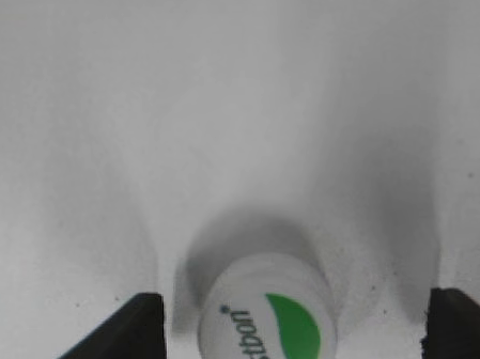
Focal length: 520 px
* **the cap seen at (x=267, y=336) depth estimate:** 10.9 centimetres
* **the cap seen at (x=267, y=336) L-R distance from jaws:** left by 0.6 centimetres
